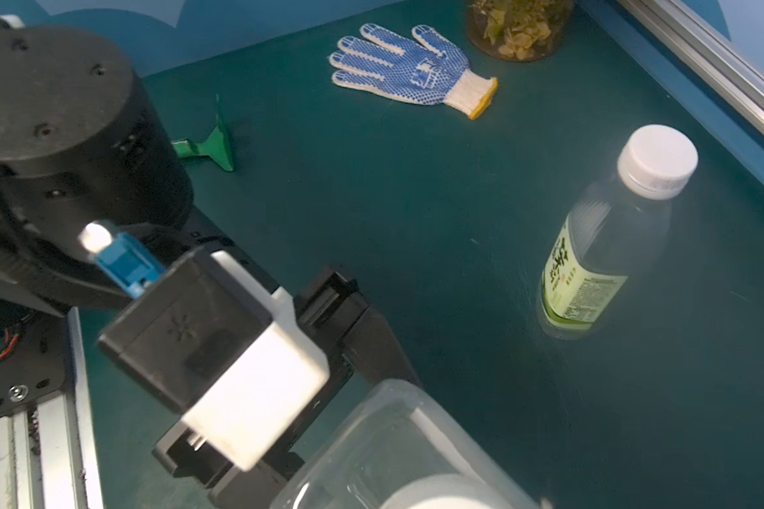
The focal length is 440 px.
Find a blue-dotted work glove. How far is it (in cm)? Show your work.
Position in the image: (413, 73)
Edge pixels: (337, 45), (496, 83)
Span in pixels = sqrt((496 - 337)^2 + (83 - 45)^2) = 163 px
Real span ≈ 22.4 cm
Depth = focal length * real span / span in pixels = 440 * 22.4 / 163 = 60.5 cm
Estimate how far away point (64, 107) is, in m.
0.149
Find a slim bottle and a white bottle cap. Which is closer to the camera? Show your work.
Slim bottle: at (613, 236), depth ≈ 29.2 cm
White bottle cap: at (656, 163), depth ≈ 25.4 cm
Comparison: 25.4 < 29.2
Closer to the camera: white bottle cap
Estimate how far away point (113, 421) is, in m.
0.374
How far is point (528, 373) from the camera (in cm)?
40.4
